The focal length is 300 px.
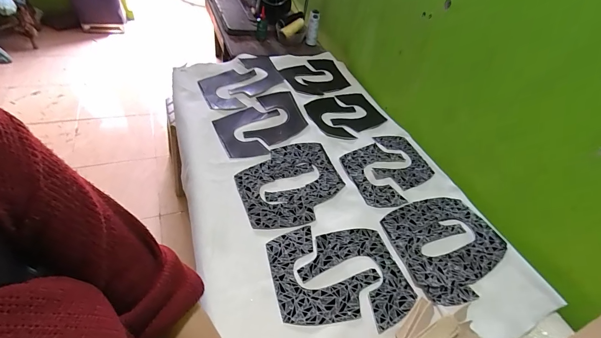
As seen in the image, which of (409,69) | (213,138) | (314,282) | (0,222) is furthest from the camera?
(409,69)

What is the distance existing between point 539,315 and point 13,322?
28.73 inches

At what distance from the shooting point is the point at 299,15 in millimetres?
1204

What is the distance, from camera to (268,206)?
0.64 meters

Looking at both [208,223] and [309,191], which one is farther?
[309,191]

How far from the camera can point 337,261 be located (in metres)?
0.56

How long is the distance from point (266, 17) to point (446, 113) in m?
0.96

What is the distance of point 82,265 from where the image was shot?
218mm

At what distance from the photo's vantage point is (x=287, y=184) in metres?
0.69

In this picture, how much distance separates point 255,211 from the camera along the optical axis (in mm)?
624

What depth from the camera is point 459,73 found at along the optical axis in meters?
1.24

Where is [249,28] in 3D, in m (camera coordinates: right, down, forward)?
(-0.210, -0.578, 1.220)

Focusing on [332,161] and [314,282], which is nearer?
[314,282]

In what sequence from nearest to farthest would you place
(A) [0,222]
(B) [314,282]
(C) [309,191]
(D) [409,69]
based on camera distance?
1. (A) [0,222]
2. (B) [314,282]
3. (C) [309,191]
4. (D) [409,69]

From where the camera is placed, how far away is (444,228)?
2.117 feet

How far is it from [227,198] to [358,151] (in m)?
0.36

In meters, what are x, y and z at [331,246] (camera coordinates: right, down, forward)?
(0.060, 0.151, 0.579)

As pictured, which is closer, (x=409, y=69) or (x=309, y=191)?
(x=309, y=191)

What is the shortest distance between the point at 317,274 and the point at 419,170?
0.40 meters

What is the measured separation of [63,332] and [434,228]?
0.63m

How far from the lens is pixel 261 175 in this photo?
0.69 meters

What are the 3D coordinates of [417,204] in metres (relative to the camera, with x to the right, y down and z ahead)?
(0.266, 0.081, 0.676)

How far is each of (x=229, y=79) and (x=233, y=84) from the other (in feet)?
0.11
